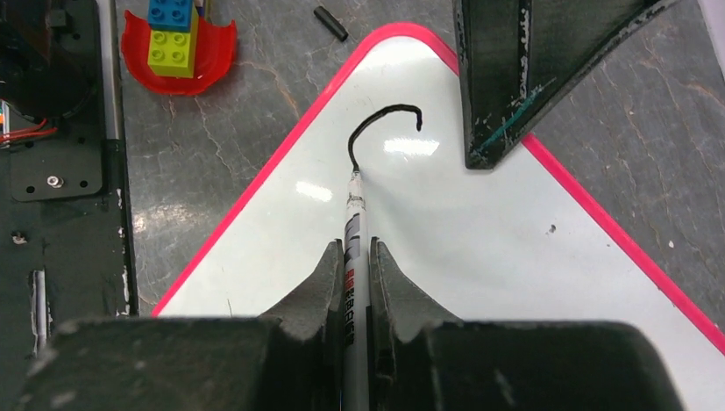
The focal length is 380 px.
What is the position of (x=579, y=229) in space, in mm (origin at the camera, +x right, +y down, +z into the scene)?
(97, 11, 168)

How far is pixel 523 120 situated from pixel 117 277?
0.337 m

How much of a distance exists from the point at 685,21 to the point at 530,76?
52.6cm

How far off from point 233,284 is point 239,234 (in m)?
0.038

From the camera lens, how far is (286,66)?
0.384 m

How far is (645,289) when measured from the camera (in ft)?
0.544

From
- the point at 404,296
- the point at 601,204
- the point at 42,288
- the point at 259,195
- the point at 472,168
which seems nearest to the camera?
the point at 404,296

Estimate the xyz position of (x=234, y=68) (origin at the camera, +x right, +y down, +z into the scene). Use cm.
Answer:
(-12.7, -13.5, 37.4)

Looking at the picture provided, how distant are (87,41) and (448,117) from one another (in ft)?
1.172

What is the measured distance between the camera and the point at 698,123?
0.457 metres

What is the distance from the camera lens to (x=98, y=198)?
330 mm

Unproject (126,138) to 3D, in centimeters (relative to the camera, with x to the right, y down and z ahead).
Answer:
(-21.6, -6.1, 34.5)

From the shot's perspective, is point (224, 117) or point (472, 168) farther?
point (224, 117)

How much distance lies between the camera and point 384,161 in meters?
0.189

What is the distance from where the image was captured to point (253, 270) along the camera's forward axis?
23.9cm

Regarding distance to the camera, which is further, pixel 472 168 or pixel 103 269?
pixel 103 269

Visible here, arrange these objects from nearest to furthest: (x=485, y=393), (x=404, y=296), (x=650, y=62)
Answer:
(x=485, y=393), (x=404, y=296), (x=650, y=62)

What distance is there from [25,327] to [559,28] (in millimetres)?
412

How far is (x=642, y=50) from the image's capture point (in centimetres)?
46.4

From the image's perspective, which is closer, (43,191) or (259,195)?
(259,195)

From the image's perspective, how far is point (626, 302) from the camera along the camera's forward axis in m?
0.171

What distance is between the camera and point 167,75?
0.330 metres

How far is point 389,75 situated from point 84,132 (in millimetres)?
300
